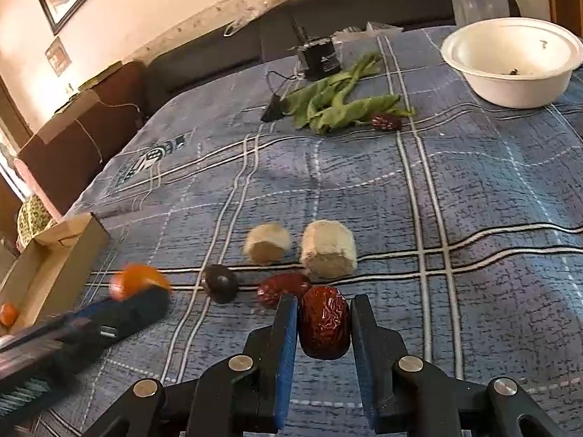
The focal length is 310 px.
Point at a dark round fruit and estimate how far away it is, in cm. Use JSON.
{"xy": [219, 283], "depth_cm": 18.8}
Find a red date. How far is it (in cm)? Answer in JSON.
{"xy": [324, 321], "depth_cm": 10.8}
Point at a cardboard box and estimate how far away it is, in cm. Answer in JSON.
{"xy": [54, 263], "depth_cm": 31.5}
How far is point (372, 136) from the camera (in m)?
0.270
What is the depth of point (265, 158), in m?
0.294
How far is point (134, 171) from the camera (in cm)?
43.5
